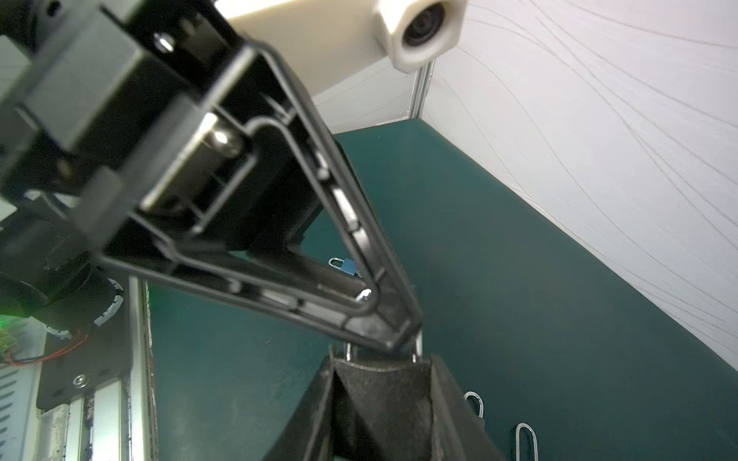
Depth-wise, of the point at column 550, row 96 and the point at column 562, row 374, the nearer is the point at column 562, row 374.
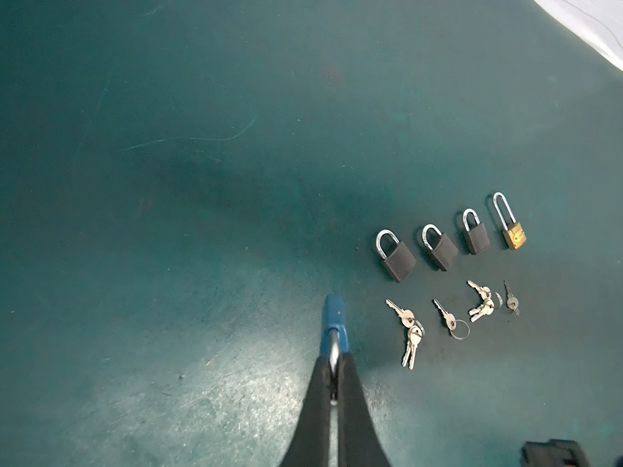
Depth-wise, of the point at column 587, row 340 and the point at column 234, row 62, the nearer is the point at column 234, row 62.
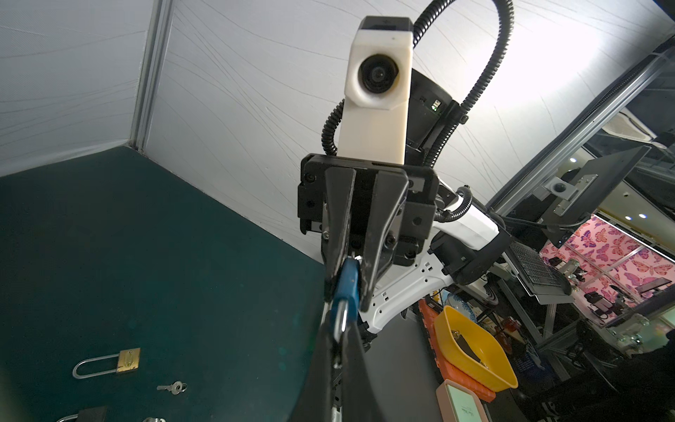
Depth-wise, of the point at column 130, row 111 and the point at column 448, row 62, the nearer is the point at column 448, row 62.
